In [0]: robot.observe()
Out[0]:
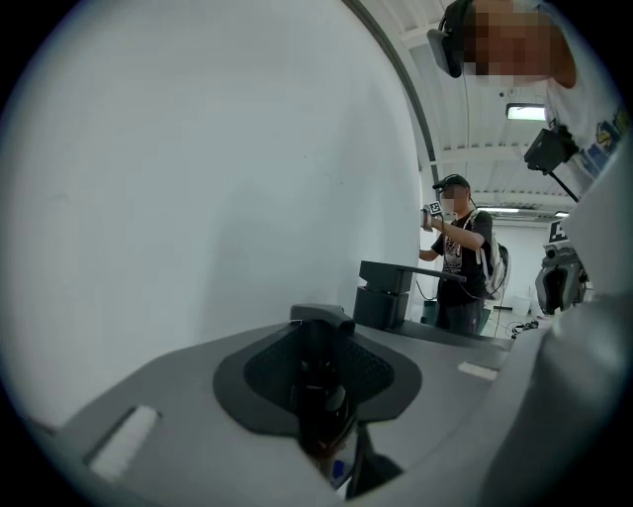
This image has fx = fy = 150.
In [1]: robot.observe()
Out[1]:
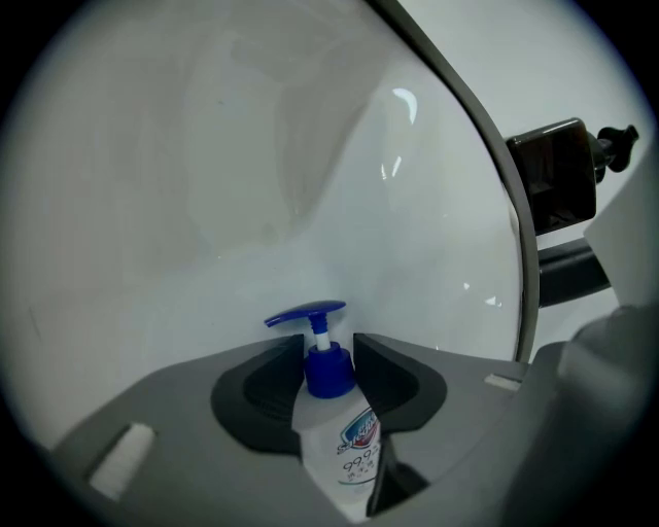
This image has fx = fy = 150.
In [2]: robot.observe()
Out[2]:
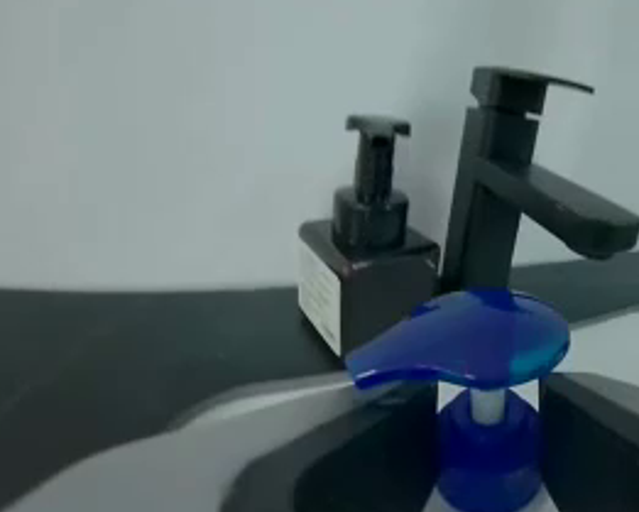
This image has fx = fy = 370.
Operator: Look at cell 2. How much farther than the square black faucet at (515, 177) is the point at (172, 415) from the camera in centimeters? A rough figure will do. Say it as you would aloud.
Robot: four centimetres
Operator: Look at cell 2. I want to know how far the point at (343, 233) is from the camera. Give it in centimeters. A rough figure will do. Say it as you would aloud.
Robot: twenty-one centimetres
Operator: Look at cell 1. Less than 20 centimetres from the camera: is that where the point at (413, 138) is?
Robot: yep
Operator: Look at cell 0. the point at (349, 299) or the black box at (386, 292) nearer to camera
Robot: the black box at (386, 292)
